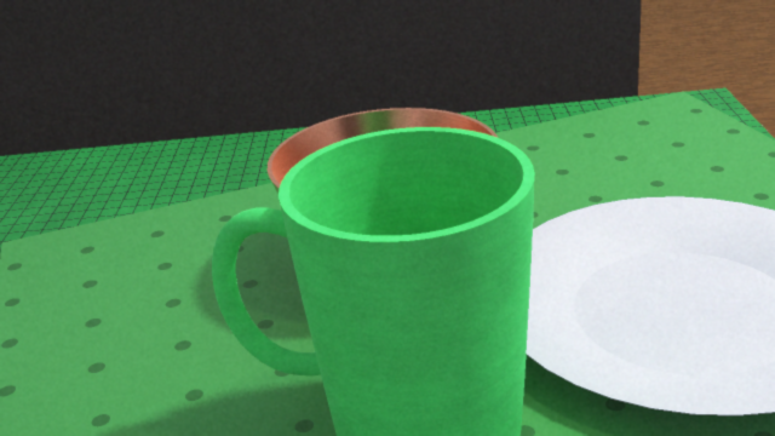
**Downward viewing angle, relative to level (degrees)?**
28 degrees

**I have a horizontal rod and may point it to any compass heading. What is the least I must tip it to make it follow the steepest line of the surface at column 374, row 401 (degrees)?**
86 degrees

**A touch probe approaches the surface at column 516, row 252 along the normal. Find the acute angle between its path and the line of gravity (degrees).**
87 degrees

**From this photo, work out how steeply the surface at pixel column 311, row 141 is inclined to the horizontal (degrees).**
74 degrees

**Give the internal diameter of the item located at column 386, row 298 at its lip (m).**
0.087m

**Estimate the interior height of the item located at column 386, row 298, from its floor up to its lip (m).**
0.115m

